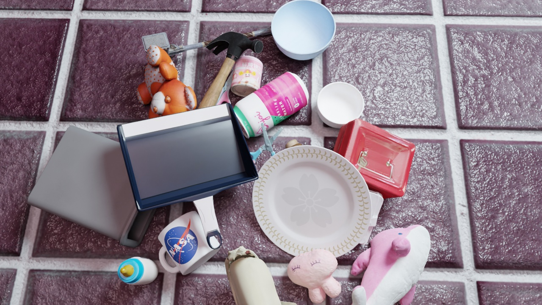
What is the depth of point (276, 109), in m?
0.827
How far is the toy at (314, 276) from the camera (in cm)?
77.3
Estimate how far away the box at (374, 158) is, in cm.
81.2
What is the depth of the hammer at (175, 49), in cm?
93.5
